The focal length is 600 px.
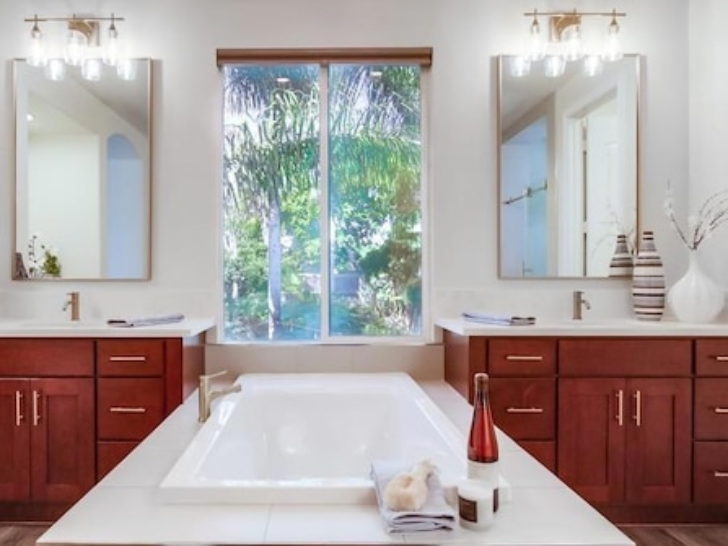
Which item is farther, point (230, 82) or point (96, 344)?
point (230, 82)

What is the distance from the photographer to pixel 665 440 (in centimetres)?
262

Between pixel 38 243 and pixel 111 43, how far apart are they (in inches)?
42.9

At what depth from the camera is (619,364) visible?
103 inches

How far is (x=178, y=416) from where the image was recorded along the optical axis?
7.05 ft

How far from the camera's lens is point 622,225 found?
321 cm

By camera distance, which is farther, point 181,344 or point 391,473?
point 181,344

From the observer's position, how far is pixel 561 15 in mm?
3187

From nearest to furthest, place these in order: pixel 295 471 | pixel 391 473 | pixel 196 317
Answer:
pixel 391 473 → pixel 295 471 → pixel 196 317

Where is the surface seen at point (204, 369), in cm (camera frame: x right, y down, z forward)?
(-82, 49, 303)

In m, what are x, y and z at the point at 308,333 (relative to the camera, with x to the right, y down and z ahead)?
(-0.30, 0.32, 3.15)

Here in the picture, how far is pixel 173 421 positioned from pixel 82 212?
148 cm

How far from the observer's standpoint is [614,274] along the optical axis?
3.19 m

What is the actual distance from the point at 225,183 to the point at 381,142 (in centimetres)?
85

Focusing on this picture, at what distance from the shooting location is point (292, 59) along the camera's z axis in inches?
122

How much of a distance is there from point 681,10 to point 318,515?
10.5 ft

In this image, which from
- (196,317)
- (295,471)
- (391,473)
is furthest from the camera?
(196,317)

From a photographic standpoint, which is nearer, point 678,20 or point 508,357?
point 508,357

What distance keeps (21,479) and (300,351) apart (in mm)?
1379

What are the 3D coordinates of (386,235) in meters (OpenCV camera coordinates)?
(0.11, -0.20, 3.21)

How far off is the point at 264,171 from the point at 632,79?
1.94 m

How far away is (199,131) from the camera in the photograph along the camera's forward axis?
121 inches

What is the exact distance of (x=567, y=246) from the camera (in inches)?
125
